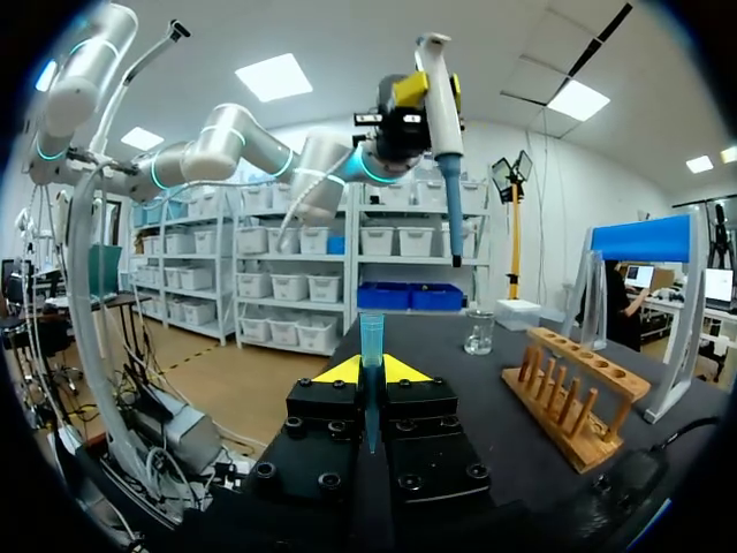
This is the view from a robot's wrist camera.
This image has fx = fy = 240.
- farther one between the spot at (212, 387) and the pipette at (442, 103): spot at (212, 387)
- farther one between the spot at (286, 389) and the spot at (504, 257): spot at (504, 257)
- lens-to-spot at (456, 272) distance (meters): 2.41
